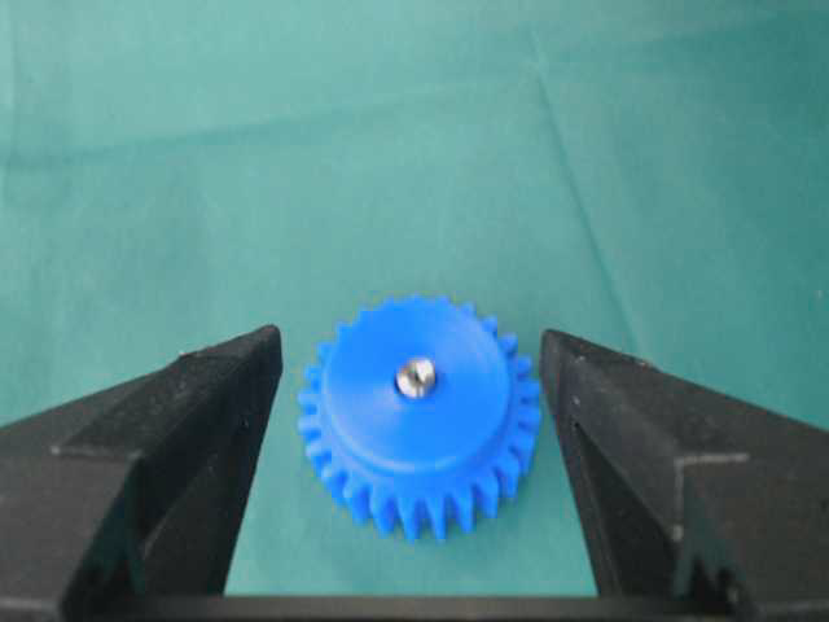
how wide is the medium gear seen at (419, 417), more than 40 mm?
yes
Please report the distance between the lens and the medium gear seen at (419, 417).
256 mm
